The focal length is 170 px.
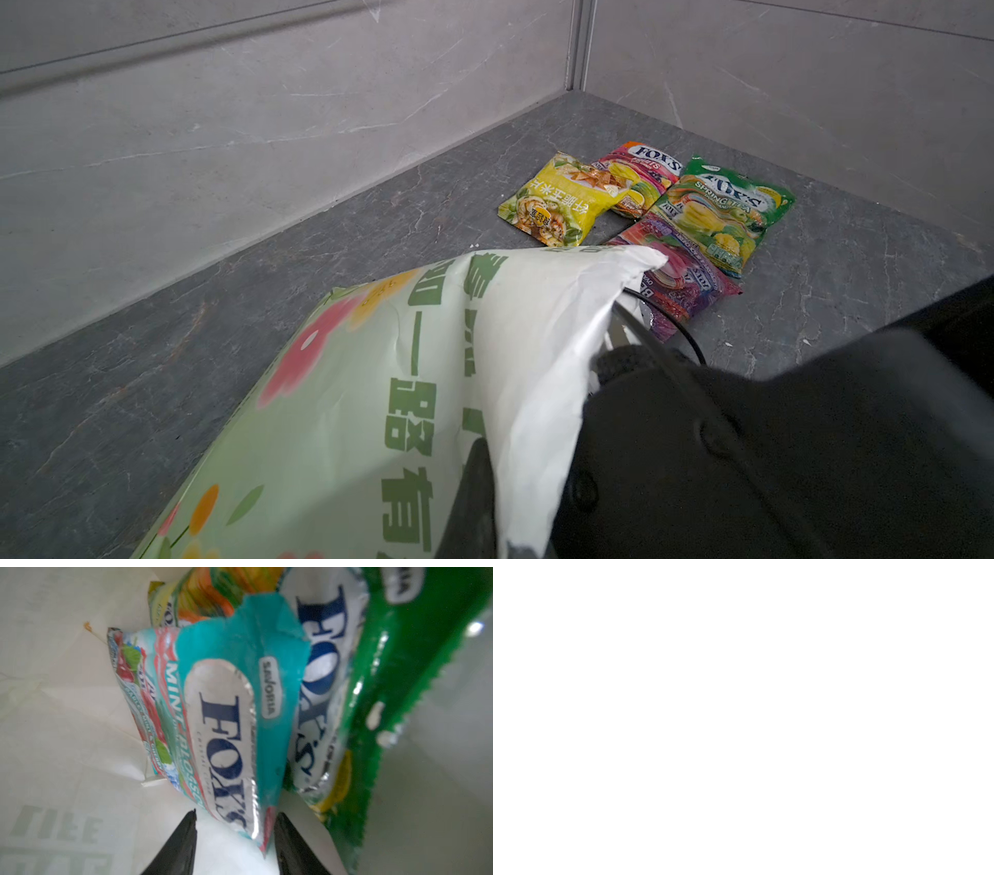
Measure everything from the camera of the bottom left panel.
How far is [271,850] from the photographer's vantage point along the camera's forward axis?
0.127 metres

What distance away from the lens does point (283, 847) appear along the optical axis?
0.244 ft

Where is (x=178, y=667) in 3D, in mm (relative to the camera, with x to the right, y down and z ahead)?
(-24, -21, 72)

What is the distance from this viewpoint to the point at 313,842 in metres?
0.121

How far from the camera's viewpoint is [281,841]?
76 millimetres

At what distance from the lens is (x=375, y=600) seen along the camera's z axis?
56mm

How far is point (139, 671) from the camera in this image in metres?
0.095

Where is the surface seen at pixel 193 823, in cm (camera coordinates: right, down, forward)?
(-2.1, 4.9, 8.7)

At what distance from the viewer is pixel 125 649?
0.313 ft

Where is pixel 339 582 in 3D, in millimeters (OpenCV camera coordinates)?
(33, -42, 56)

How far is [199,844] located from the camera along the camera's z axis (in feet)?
0.500

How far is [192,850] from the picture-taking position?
0.278ft
